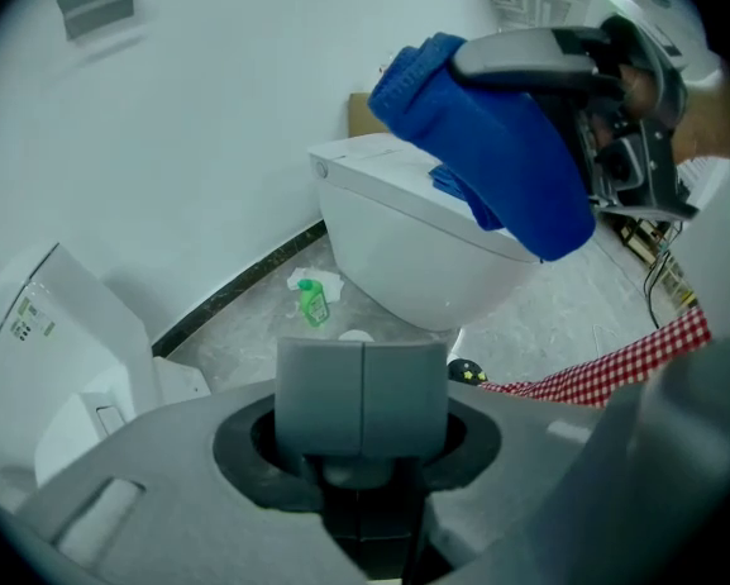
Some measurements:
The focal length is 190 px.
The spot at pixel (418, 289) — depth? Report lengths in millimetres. 538
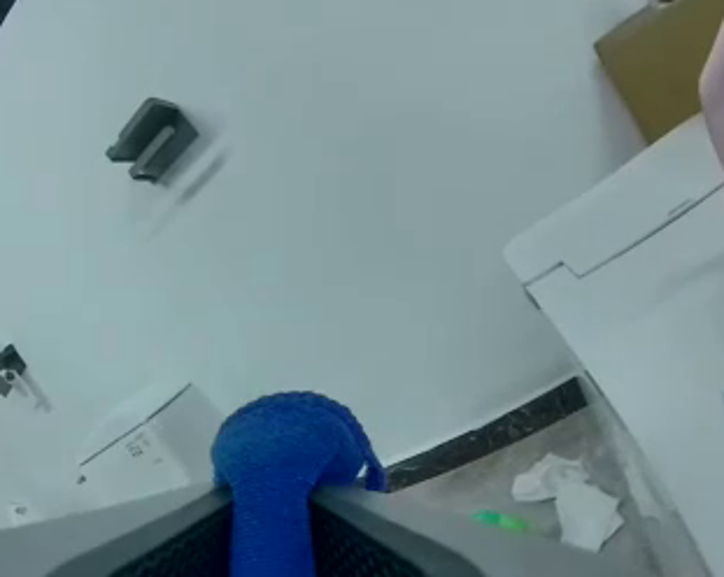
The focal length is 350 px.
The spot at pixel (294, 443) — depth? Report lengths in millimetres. 97
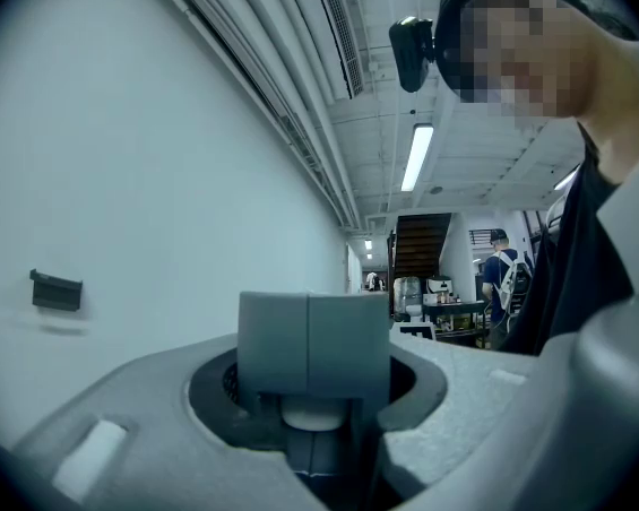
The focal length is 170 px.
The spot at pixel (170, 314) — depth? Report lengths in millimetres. 589
